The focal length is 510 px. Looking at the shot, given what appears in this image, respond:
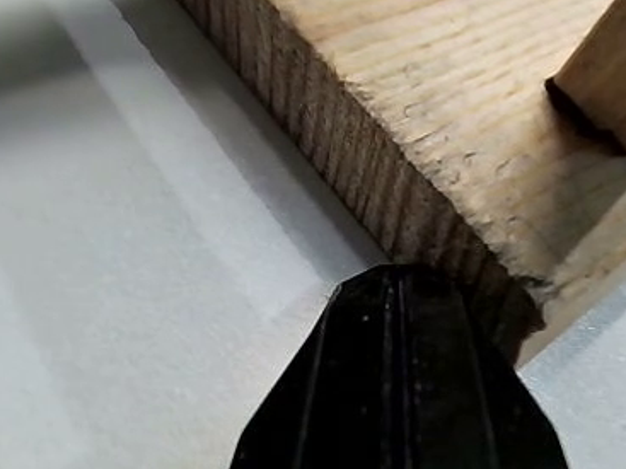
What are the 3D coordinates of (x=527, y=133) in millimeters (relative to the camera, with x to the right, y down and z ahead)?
(38, -18, 87)

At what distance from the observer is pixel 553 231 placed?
3.01 inches

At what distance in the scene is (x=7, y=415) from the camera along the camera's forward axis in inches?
3.34

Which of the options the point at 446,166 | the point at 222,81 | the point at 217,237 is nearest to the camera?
the point at 446,166

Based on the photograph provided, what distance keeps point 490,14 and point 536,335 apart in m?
0.068

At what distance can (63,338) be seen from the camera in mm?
92

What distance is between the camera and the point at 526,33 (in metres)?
0.102

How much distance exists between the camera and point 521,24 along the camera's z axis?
0.104m

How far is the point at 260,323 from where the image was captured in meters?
0.096

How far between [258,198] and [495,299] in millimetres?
56

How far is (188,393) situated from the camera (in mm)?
88

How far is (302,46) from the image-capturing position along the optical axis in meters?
0.096

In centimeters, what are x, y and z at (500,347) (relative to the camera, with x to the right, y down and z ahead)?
(3.0, 1.8, 8.0)

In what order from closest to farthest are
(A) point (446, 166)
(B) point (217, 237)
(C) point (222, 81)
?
(A) point (446, 166), (B) point (217, 237), (C) point (222, 81)

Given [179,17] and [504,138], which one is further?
[179,17]

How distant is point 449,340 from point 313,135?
0.055m

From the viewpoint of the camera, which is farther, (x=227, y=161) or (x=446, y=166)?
(x=227, y=161)

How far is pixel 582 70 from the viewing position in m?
0.087

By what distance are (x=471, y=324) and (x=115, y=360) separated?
5.9cm

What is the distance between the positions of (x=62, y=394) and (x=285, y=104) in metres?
0.068

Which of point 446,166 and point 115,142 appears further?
point 115,142

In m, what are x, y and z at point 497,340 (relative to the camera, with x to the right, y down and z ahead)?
(0.030, 0.017, 0.081)
